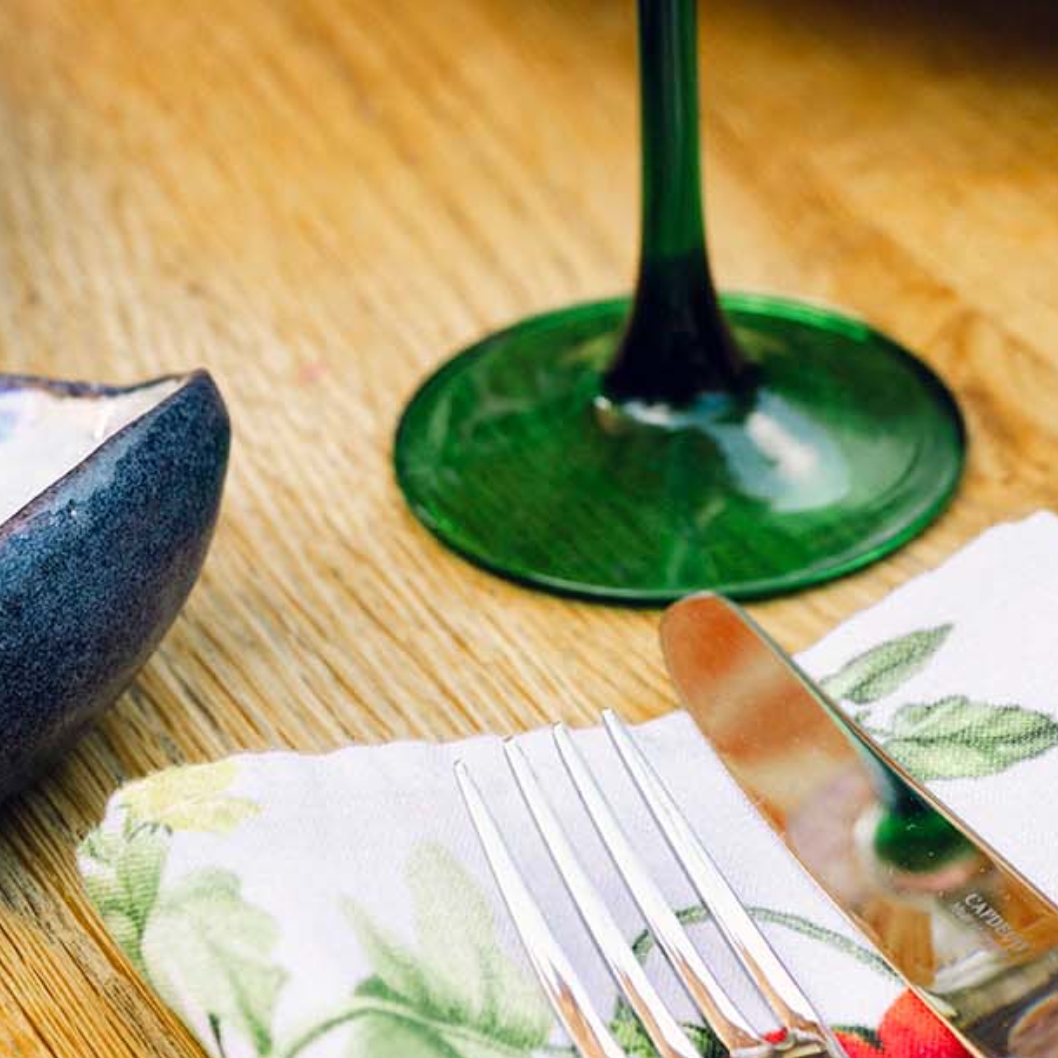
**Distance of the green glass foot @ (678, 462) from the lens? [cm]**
~71.1 cm.

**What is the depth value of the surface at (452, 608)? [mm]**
~696 mm.

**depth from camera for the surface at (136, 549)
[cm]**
~64.0 cm.

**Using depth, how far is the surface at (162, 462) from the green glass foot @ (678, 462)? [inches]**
~3.5 in.

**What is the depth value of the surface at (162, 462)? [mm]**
~644 mm.

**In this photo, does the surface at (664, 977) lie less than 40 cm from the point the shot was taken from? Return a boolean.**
False

